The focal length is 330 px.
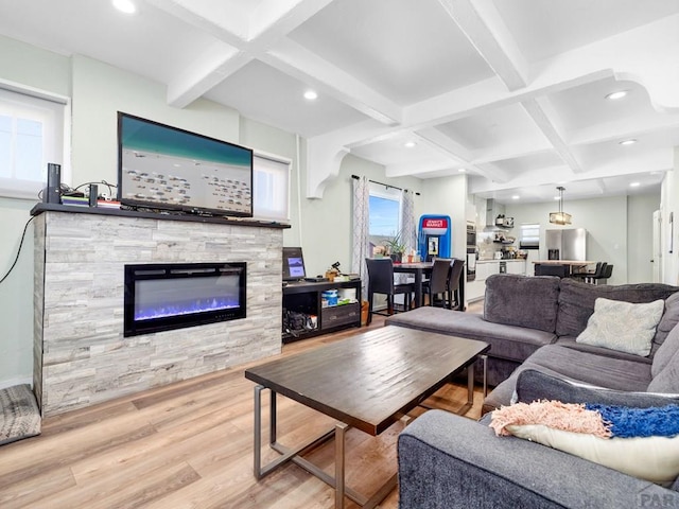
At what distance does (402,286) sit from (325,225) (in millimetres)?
1523

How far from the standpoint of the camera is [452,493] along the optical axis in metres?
0.76

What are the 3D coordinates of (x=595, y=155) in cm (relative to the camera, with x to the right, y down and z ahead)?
(398, -154, 518)

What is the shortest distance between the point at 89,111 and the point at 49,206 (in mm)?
998

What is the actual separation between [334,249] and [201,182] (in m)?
2.33

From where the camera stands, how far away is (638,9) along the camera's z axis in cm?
212

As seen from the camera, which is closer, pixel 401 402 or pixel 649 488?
pixel 649 488

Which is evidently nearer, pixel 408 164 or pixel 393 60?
pixel 393 60

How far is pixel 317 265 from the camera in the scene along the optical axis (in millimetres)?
4707

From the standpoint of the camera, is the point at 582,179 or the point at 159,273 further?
the point at 582,179

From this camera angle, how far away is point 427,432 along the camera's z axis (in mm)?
844

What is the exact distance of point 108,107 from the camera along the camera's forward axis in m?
2.75

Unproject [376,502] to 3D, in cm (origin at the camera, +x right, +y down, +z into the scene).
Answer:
(15, 104, 140)

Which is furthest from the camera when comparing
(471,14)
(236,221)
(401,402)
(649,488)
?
(236,221)

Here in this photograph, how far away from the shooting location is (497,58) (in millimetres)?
2352

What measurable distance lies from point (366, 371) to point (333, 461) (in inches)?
20.0

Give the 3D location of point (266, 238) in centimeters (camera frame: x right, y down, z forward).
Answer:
(-74, -17, 339)

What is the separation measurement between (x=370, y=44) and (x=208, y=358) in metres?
2.86

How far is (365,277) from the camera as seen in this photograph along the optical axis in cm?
531

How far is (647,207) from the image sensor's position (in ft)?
25.6

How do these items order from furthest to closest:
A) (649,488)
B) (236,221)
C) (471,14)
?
(236,221), (471,14), (649,488)

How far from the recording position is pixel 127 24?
7.49ft

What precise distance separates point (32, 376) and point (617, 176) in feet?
24.9
